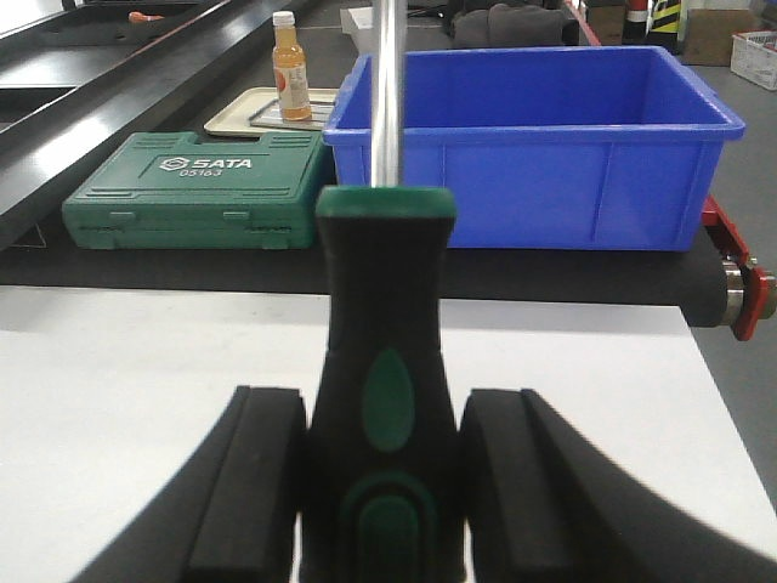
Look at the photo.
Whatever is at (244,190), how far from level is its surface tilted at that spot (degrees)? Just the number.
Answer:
0
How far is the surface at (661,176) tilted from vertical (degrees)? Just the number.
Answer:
2
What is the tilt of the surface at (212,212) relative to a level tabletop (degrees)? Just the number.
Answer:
82
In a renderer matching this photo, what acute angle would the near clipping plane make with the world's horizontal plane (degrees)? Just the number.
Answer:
52
